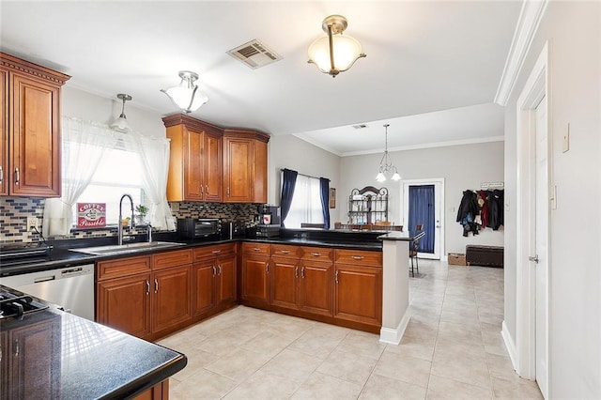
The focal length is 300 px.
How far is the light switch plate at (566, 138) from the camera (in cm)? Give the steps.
Edges: (566, 123), (565, 152)
True span ≈ 12.9 cm
Apparent span = √((566 - 565)² + (152 - 123)²) = 29 px
Distance from the camera = focal length · true span / apparent span = 300 · 12.9 / 29 = 133.4 cm
